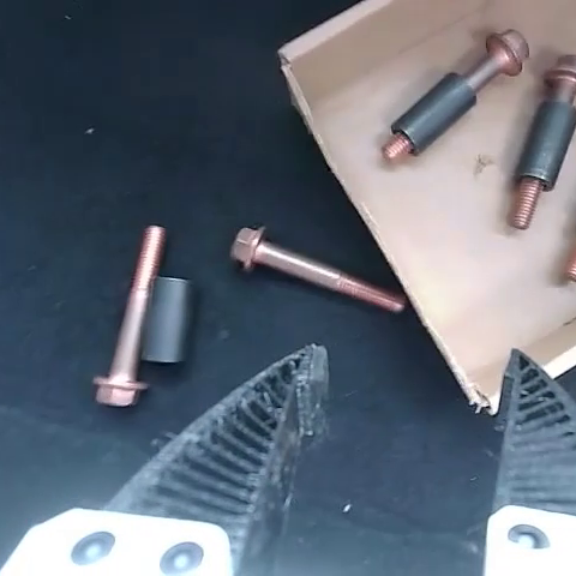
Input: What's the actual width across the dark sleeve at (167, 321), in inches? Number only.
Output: 0.6
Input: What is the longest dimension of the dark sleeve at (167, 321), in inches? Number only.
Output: 1.4
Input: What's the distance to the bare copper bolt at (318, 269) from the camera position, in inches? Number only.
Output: 8.9
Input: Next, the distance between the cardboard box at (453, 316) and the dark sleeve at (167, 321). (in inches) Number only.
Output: 4.6
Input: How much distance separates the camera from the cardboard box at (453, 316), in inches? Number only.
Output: 9.0
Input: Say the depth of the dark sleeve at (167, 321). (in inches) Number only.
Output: 8.6
